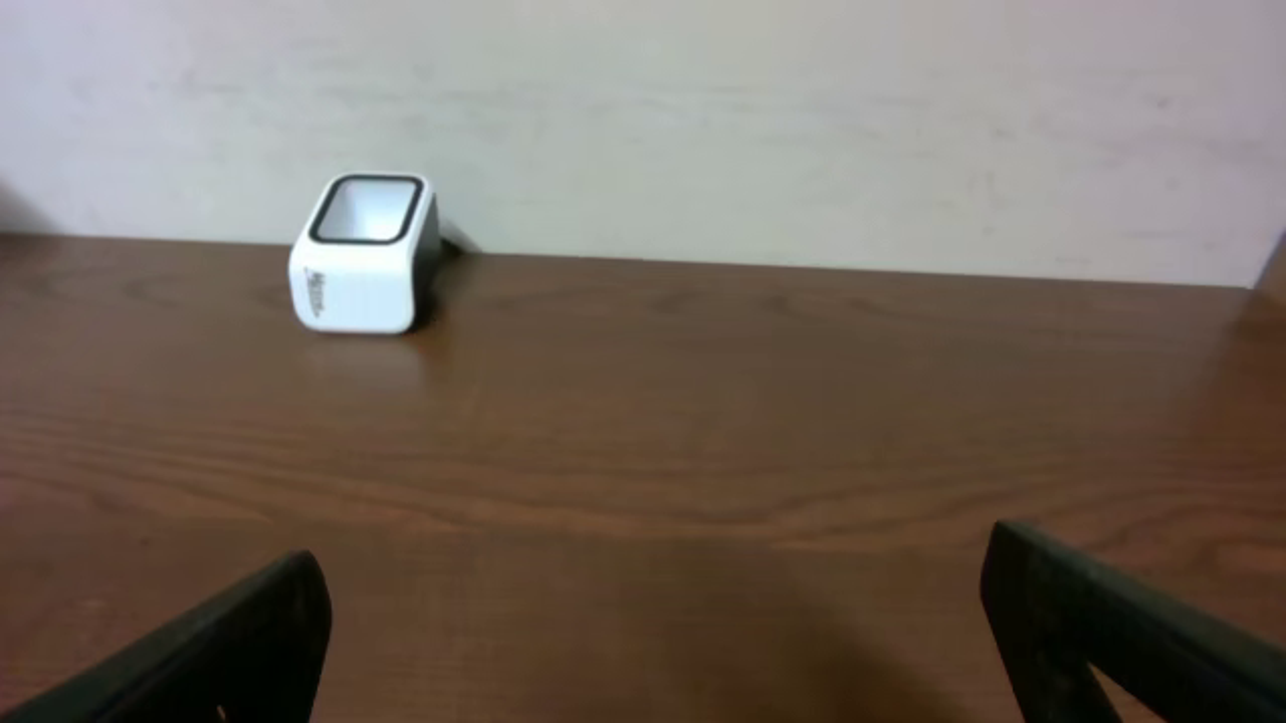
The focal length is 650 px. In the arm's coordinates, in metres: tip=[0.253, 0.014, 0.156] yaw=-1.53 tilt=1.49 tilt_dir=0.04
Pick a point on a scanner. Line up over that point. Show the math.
Scanner: at (366, 254)
Going straight down, the gripper lands: below the image
Offset right in the image ≈ -0.188 m
Offset up in the image ≈ 0.364 m
Image right, in the arm's axes = (cos(yaw), sin(yaw)) = (cos(-1.53), sin(-1.53)) = (0.041, -0.999)
Image up, in the arm's axes = (-sin(yaw), cos(yaw)) = (0.999, 0.041)
Move = offset right × image right + offset up × image up = -0.188 × (0.041, -0.999) + 0.364 × (0.999, 0.041) = (0.356, 0.203) m
New position = tip + move = (0.253, 0.014) + (0.356, 0.203) = (0.609, 0.217) m
Length of the move = √(0.356² + 0.203²) = 0.410 m
Lined up before the move (within 0.02 m)? 0.410 ≥ 0.02, so no
